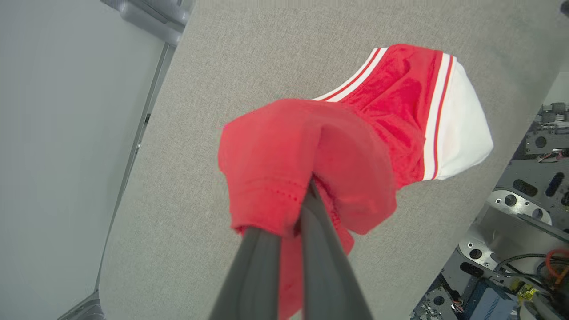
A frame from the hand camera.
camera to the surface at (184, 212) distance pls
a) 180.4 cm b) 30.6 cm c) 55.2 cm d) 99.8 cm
b) 30.6 cm
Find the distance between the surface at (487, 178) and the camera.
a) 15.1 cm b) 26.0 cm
b) 26.0 cm
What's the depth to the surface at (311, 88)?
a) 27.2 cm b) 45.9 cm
a) 27.2 cm
